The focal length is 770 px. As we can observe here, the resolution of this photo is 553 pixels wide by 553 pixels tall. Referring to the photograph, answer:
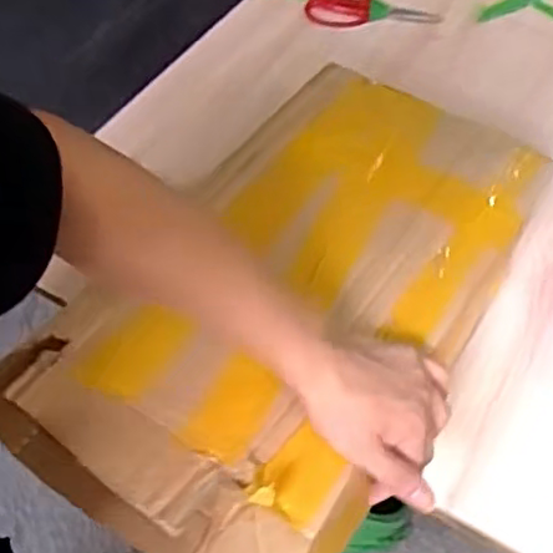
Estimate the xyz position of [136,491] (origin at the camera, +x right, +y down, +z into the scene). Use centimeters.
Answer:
(-9.7, 14.9, 53.2)

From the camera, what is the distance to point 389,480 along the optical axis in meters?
0.544

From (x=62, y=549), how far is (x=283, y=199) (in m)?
0.958

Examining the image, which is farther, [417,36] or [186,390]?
[417,36]

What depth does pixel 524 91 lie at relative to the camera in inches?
40.08

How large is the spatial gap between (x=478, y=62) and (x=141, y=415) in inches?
28.17

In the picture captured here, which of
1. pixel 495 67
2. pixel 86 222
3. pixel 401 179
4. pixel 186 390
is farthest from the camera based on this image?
pixel 495 67

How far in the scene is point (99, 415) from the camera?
0.568m

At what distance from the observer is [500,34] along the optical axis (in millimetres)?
1040

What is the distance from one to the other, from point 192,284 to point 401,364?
0.177 m

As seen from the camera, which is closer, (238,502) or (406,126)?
(238,502)

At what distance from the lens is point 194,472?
535 mm

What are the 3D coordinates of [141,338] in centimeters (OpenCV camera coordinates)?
(-10.6, 4.8, 60.2)

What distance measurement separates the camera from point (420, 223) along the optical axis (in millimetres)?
679

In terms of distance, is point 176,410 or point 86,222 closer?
point 86,222

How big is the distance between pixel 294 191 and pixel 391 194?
0.092 metres

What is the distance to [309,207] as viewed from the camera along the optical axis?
28.92 inches

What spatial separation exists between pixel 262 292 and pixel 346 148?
0.880 ft

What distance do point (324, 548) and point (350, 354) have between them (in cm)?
15.2

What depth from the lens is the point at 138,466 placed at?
0.543 m

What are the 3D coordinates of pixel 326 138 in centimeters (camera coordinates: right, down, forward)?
(4.8, -13.2, 73.5)

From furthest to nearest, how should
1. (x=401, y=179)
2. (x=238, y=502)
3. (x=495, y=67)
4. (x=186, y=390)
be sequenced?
(x=495, y=67), (x=401, y=179), (x=186, y=390), (x=238, y=502)

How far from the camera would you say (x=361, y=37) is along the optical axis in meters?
1.050
